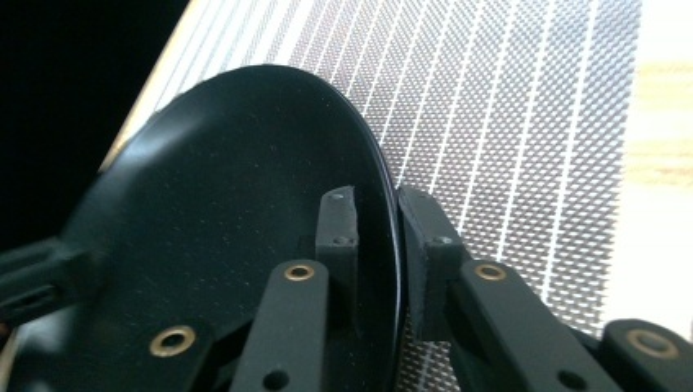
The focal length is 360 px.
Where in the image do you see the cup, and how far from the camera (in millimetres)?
Not in the image
What's the depth of pixel (120,275) in this frame?
196 mm
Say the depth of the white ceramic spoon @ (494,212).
White ceramic spoon not visible
Which one is closer to the lens, pixel (337,208) or pixel (257,82), in this image?
Pixel (337,208)
